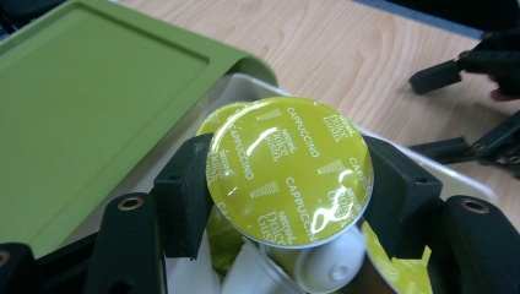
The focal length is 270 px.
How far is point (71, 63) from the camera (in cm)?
13.6
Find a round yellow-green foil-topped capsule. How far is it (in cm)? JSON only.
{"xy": [290, 168], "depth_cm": 8.8}
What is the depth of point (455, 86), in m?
0.272
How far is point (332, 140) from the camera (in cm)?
9.3
